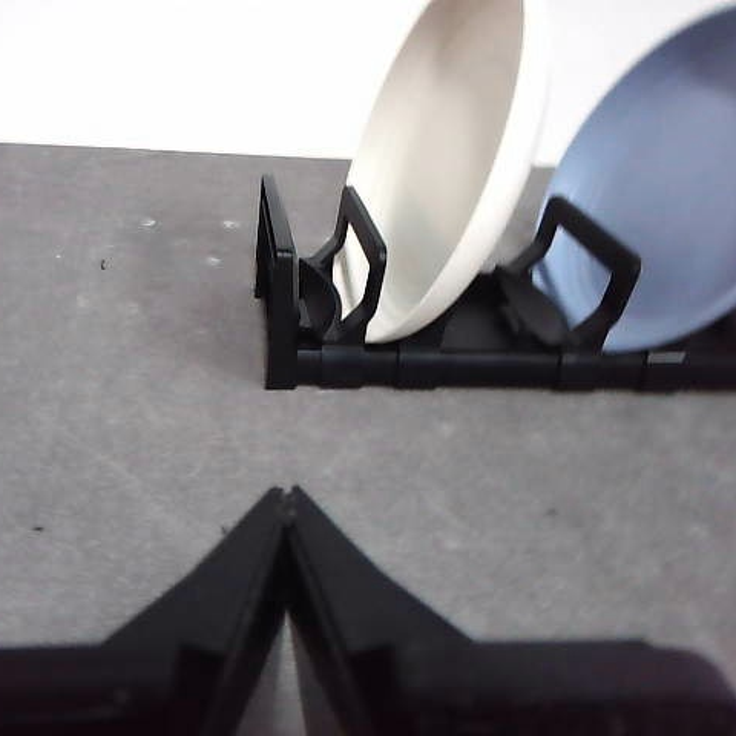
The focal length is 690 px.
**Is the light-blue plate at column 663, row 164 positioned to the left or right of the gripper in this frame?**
right

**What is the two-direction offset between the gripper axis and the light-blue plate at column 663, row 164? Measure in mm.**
231 millimetres right and 38 millimetres up.

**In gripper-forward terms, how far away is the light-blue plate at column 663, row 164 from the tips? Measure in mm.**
341 millimetres forward.

